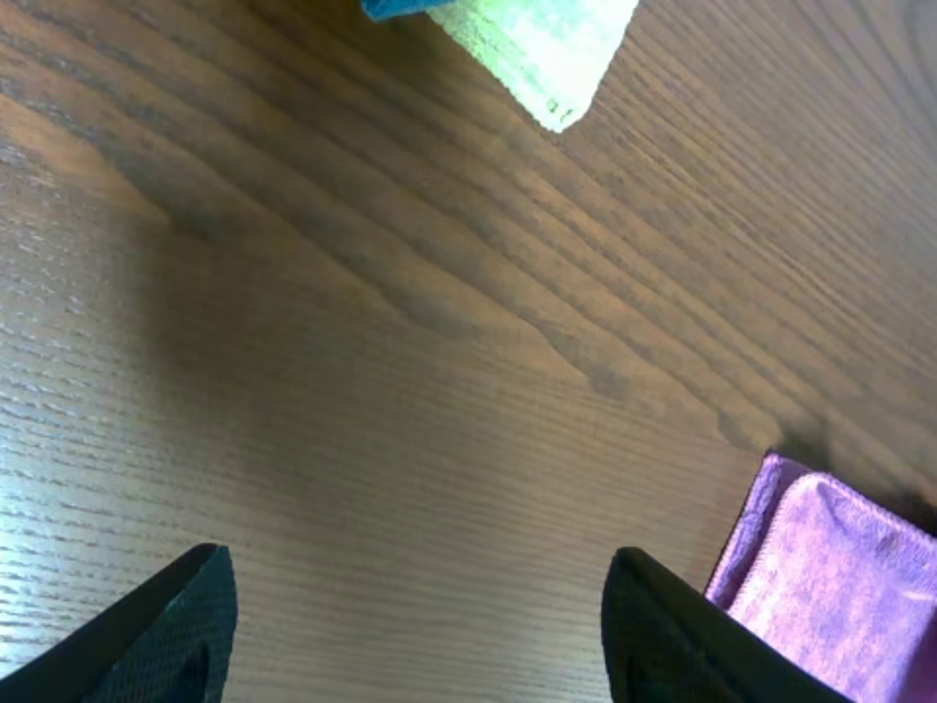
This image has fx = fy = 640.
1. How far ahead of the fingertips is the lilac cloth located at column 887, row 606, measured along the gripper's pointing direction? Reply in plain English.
For the fingertips to be even with the lilac cloth located at column 887, row 606, the arm must advance 0.192 m.
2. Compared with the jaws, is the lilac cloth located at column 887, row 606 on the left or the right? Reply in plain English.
The side of the gripper that the lilac cloth located at column 887, row 606 is on is the right.
